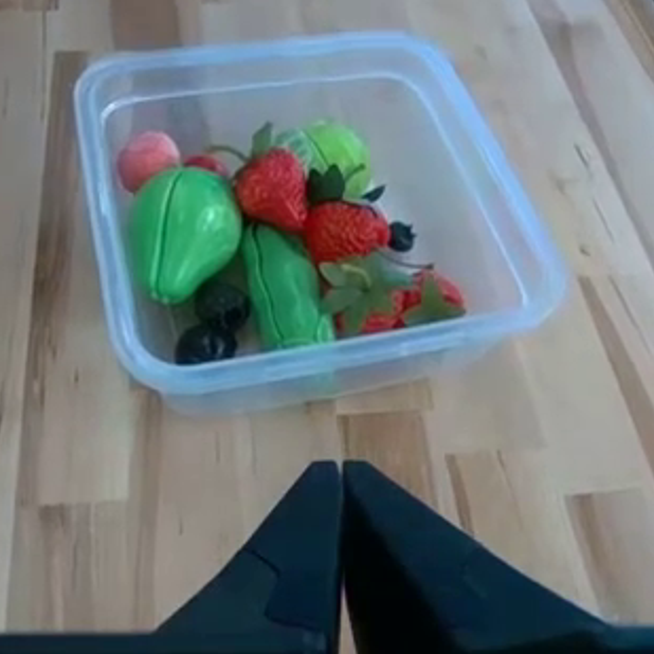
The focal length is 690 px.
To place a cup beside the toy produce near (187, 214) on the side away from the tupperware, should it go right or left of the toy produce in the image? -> left
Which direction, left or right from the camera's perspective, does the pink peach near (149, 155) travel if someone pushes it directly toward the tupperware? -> right
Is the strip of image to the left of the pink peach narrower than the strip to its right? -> yes
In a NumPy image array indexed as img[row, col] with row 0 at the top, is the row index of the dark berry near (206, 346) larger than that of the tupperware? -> yes
